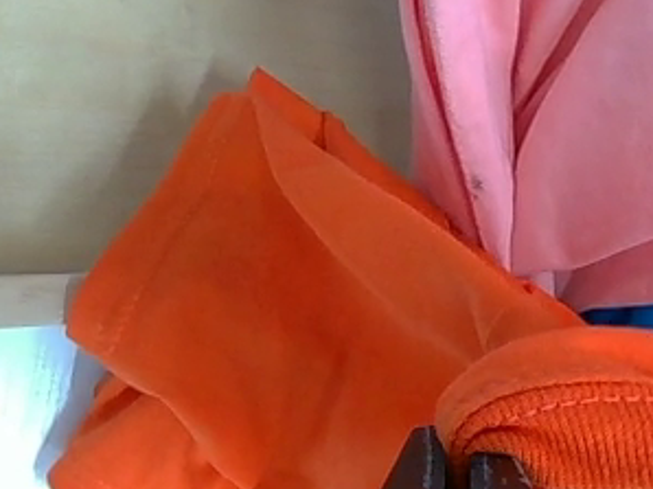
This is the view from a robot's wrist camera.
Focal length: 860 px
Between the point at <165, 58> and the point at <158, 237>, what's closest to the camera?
the point at <158, 237>

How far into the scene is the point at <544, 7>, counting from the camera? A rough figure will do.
29cm

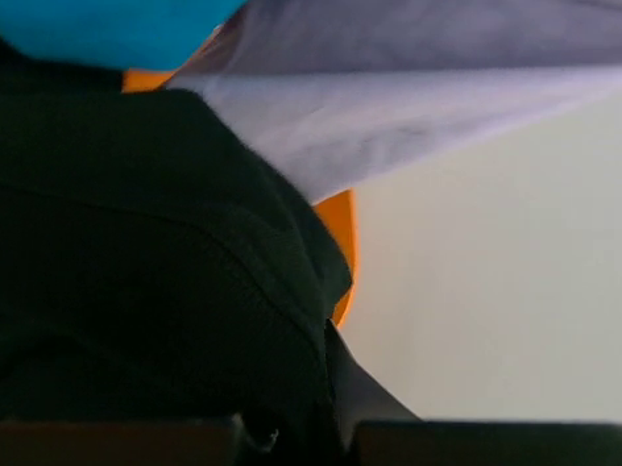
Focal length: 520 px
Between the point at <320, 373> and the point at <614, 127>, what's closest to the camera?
the point at <320, 373>

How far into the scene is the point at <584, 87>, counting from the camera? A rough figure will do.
16cm

